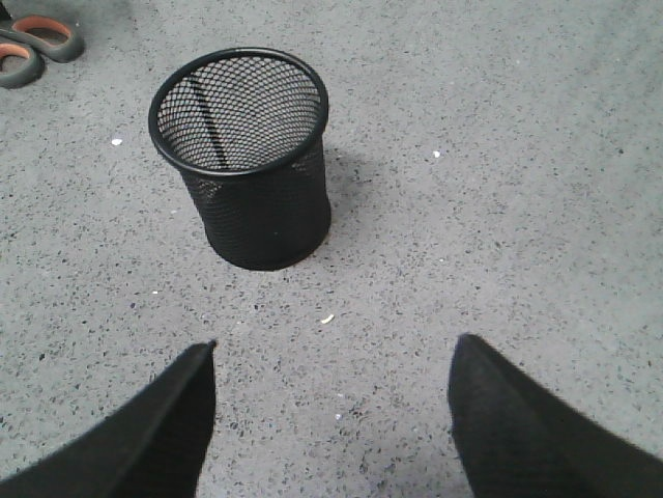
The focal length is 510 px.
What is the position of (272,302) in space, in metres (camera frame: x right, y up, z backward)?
(-0.037, -0.038, -0.300)

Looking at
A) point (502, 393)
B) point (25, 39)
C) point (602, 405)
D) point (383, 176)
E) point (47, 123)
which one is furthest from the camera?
point (25, 39)

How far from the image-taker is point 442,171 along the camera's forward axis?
347 mm

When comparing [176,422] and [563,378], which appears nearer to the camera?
[176,422]

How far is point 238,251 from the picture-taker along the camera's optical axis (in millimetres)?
297

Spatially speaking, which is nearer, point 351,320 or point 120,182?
point 351,320

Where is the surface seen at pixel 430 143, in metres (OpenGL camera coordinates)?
(0.068, 0.067, -0.361)

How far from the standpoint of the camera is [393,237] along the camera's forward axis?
0.32 m

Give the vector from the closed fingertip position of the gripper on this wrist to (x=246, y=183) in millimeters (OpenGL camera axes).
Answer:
(-42, 57, -118)

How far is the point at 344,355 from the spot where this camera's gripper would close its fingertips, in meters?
0.17

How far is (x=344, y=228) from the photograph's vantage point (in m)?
0.33

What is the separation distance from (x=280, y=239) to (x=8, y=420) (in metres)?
0.17

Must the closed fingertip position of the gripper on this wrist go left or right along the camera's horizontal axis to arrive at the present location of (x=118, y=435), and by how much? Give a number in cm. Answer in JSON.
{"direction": "left", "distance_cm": 3.3}

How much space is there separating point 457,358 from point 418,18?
393 millimetres

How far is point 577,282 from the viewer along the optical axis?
0.30 metres

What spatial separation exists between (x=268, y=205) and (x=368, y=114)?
154 mm

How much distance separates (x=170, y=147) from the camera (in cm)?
24.1

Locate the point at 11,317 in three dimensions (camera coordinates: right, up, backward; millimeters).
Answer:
(-190, -47, -301)

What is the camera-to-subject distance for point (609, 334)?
0.28 m

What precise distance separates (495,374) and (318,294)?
0.21 m

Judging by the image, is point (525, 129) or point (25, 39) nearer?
point (525, 129)

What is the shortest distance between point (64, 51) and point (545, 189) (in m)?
0.39

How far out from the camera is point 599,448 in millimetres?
70

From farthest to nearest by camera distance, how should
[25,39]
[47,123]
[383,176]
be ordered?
[25,39] > [47,123] > [383,176]

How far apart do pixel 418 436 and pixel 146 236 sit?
0.20m

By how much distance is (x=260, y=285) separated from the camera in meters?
0.31

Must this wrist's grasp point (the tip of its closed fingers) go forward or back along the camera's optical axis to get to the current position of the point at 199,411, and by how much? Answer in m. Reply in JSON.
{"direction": "back", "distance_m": 0.019}
